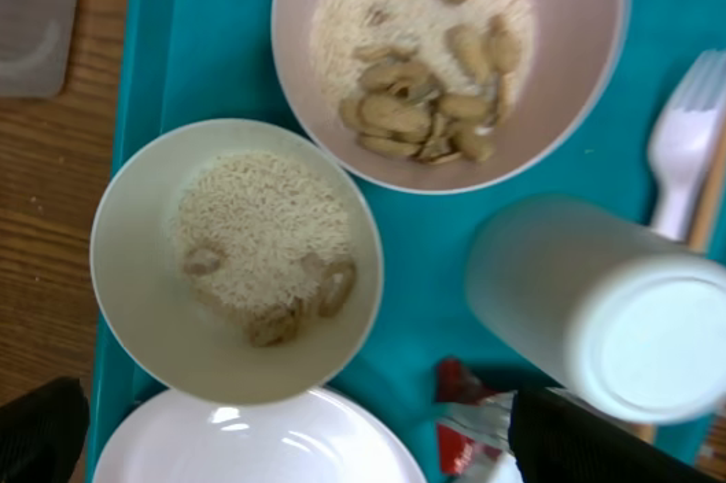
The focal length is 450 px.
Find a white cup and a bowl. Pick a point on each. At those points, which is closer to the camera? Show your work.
White cup: pixel (603, 299), depth ≈ 13.6 cm
Bowl: pixel (191, 350), depth ≈ 21.0 cm
Comparison: 13.6 < 21.0
Answer: white cup
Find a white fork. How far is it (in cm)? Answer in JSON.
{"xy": [688, 131], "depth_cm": 19.3}
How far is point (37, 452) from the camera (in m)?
0.078
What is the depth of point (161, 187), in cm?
20.2
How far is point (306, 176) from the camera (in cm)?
20.0
